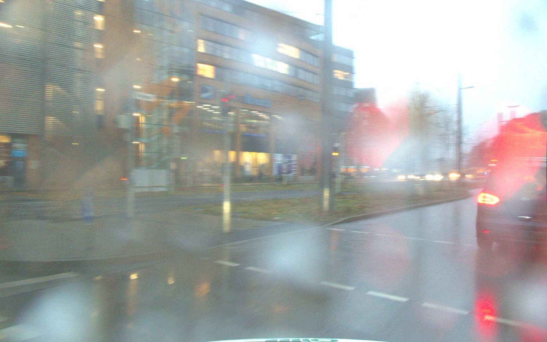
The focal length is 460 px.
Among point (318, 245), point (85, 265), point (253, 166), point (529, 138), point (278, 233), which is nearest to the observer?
point (85, 265)

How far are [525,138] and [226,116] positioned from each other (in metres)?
6.15

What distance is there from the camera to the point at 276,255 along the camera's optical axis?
27.3 ft

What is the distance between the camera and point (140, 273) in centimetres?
759

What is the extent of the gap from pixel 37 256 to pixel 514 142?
26.8 ft

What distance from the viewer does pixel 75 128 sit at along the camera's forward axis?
4567cm

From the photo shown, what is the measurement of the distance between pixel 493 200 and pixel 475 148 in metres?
0.95

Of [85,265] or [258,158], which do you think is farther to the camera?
[258,158]

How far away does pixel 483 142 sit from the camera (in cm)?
824

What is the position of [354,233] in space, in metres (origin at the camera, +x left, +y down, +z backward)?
(-1.85, 1.50, -11.15)

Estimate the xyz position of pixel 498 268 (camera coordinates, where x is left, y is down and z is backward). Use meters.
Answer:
(-3.85, 1.67, -8.01)

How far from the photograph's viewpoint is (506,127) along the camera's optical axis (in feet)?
26.6

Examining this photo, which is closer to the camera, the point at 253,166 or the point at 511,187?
the point at 511,187

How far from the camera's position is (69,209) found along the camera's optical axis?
7695mm

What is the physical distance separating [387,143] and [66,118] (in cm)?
5035

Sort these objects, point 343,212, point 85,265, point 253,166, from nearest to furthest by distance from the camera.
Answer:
point 85,265, point 343,212, point 253,166

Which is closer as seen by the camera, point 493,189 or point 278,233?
point 493,189

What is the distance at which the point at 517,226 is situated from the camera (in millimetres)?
8016

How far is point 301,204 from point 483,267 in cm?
1194

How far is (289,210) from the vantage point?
16.2 m

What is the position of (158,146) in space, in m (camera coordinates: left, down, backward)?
(3.55, -0.63, -13.70)

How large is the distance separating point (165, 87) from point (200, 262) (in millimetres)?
7515

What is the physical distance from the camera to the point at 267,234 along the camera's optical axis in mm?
10636
